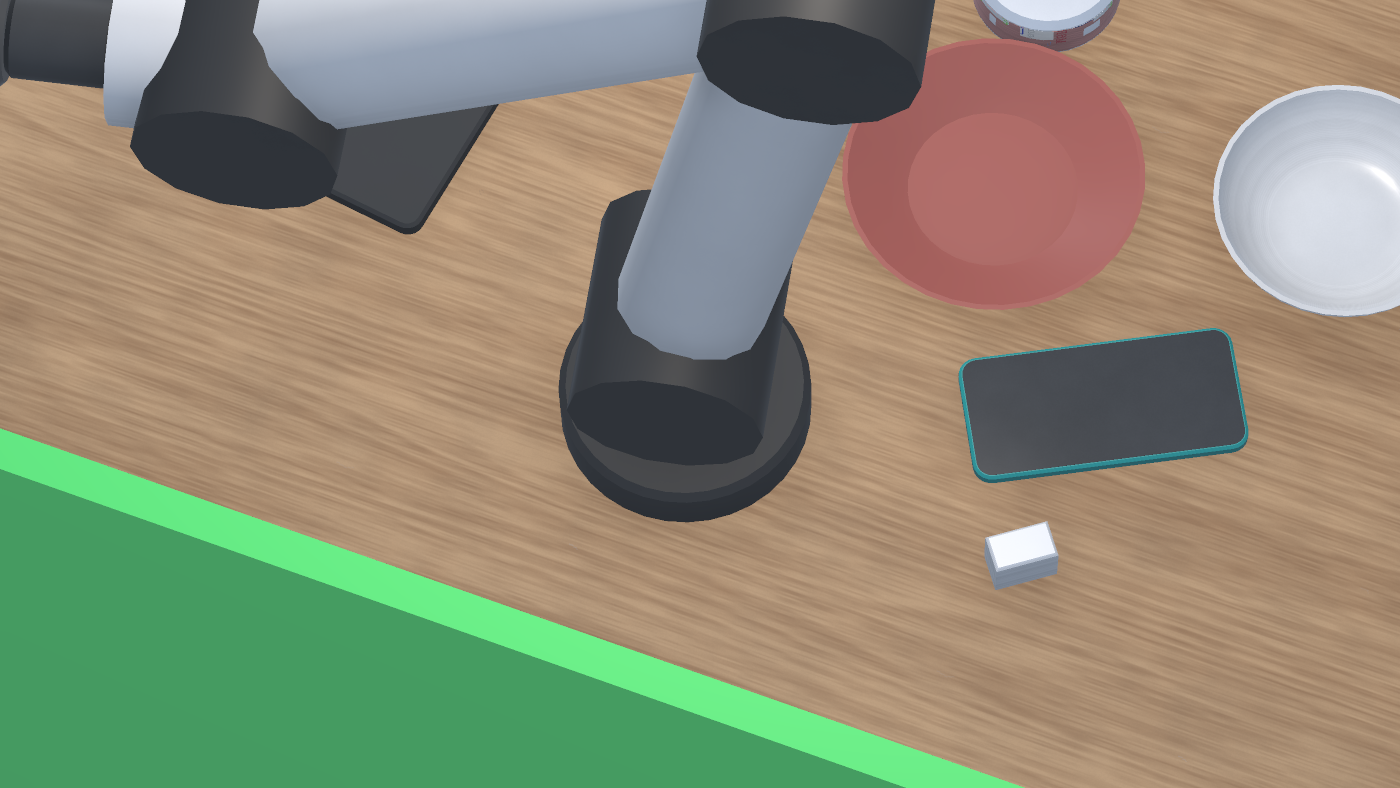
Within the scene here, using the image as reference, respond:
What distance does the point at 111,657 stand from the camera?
314.1 centimetres

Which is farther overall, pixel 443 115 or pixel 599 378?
pixel 443 115

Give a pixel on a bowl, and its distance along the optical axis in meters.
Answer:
[1317, 200], 3.351 meters

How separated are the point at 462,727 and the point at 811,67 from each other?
436mm

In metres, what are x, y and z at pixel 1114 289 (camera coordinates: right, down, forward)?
(0.230, -0.058, 3.335)

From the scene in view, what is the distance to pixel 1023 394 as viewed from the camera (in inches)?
129.95

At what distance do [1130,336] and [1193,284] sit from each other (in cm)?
4.8

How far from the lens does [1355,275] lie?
3.33m

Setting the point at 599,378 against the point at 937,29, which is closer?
the point at 599,378

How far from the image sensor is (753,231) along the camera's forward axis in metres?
3.00

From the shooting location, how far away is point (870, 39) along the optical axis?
2755 mm

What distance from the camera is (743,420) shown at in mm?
3169

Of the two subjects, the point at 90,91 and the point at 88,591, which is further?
the point at 90,91

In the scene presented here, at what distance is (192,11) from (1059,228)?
0.59m

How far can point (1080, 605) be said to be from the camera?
3257 mm

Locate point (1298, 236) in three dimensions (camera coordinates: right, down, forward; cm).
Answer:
(33.3, -8.8, 334.2)

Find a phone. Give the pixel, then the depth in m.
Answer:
(1103, 405), 3.297 m

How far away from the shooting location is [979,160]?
3.37 meters

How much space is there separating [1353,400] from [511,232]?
0.48 m
